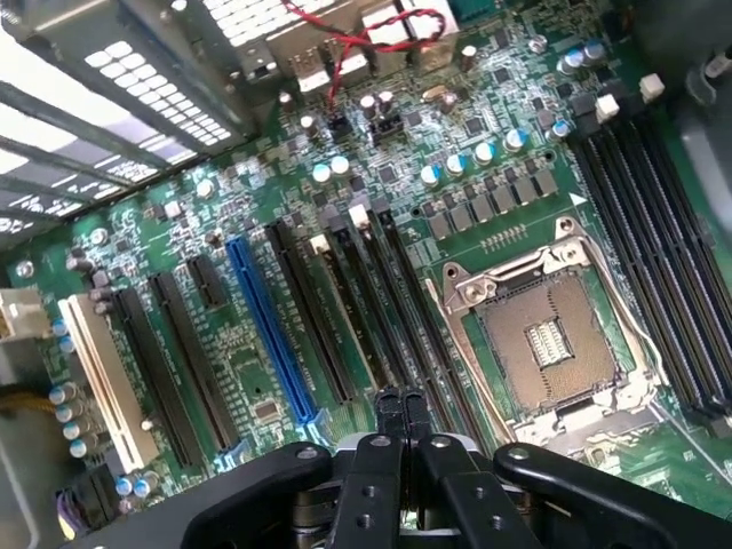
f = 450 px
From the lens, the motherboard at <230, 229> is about two hundred fifteen millimetres away.
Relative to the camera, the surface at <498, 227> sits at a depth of two hundred seven millimetres.
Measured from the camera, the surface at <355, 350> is two hundred eleven millimetres away.
